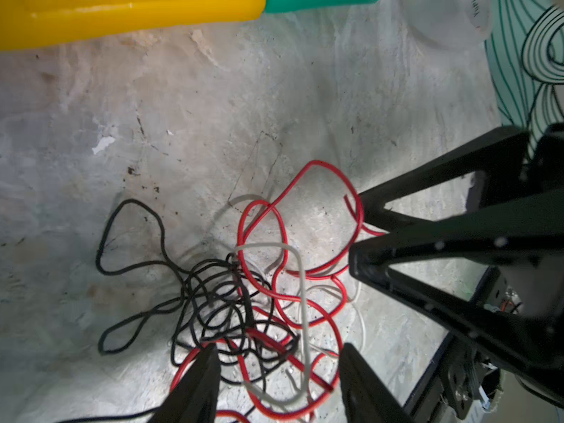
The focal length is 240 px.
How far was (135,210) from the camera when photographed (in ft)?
0.400

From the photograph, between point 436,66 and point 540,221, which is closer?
point 540,221

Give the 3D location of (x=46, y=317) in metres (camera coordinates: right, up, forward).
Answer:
(-0.103, -0.043, 0.101)

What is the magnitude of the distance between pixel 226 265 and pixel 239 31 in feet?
0.469

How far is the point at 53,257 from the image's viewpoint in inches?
4.10

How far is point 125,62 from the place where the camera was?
124 mm

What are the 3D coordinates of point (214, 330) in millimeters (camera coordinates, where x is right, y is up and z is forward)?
(-40, -66, 138)

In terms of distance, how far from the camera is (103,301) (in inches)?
4.42

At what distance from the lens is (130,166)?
0.122 metres

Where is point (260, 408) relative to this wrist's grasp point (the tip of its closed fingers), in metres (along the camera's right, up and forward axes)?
(-0.010, -0.046, 0.033)

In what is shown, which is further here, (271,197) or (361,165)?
(361,165)

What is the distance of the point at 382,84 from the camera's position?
0.238 m

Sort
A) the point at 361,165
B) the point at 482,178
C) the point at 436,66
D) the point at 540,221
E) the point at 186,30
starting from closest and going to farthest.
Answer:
the point at 540,221 < the point at 482,178 < the point at 186,30 < the point at 361,165 < the point at 436,66

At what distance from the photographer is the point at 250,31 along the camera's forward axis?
16.4cm

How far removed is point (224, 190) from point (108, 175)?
0.058 m

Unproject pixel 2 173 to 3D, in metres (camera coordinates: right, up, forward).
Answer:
(-0.117, 0.015, 0.098)

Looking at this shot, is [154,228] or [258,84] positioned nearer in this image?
[154,228]

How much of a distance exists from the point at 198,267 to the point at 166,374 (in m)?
0.055

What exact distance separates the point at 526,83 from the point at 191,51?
55.2 cm

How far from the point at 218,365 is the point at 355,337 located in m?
0.148

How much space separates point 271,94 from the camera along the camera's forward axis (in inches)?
6.68

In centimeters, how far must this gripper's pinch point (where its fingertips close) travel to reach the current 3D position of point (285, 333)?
7.5

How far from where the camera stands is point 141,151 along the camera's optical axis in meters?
0.125

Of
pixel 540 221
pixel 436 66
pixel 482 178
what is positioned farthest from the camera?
pixel 436 66

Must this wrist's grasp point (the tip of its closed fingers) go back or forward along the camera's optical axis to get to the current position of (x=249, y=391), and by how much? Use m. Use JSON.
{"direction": "forward", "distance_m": 0.043}

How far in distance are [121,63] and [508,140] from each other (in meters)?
0.189

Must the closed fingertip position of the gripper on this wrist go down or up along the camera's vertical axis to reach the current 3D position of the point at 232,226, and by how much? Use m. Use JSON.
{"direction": "up", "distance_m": 0.044}
